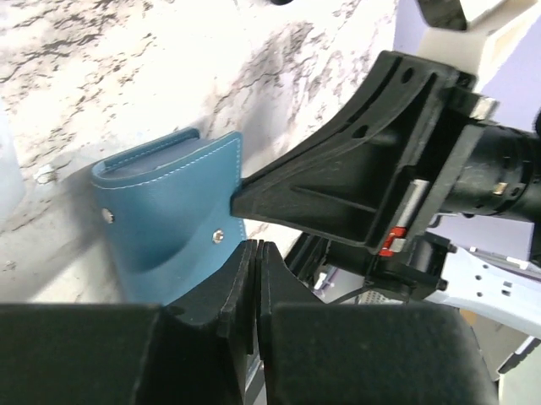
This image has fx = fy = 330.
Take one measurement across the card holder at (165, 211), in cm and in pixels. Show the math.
True size ≈ 6.3 cm
Edge pixels: (107, 235), (229, 201)
Apparent size = √((229 − 107)² + (235 − 201)²) = 127 px
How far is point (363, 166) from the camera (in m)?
0.180
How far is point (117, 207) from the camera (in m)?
0.126
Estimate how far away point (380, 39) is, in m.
0.447
